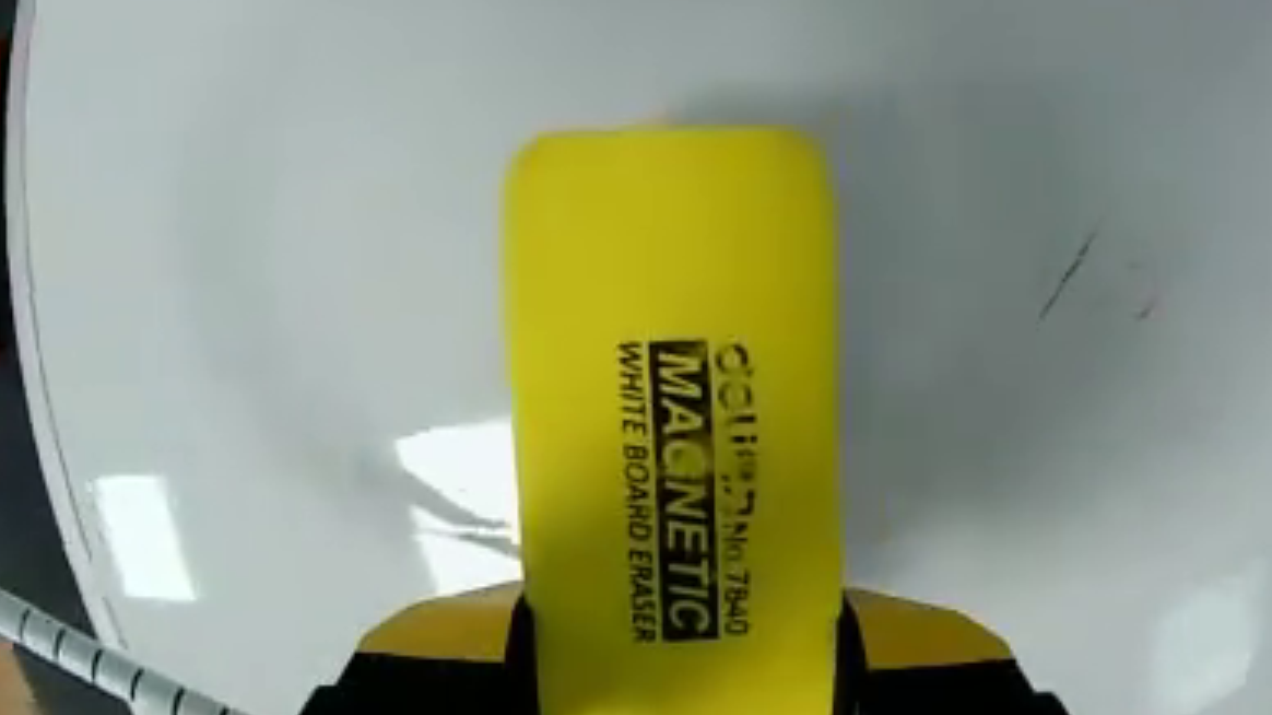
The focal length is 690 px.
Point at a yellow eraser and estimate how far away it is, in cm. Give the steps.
Pixel: (663, 250)
Edges: (518, 466), (836, 461)
Span in the image = √((836 − 518)² + (466 − 461)²) = 318 px
True span ≈ 4.3 cm
Depth = focal length × true span ÷ span in the image = 690 × 4.3 ÷ 318 = 9.3 cm
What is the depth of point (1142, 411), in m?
0.146
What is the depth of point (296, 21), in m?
0.163
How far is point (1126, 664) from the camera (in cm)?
14.6
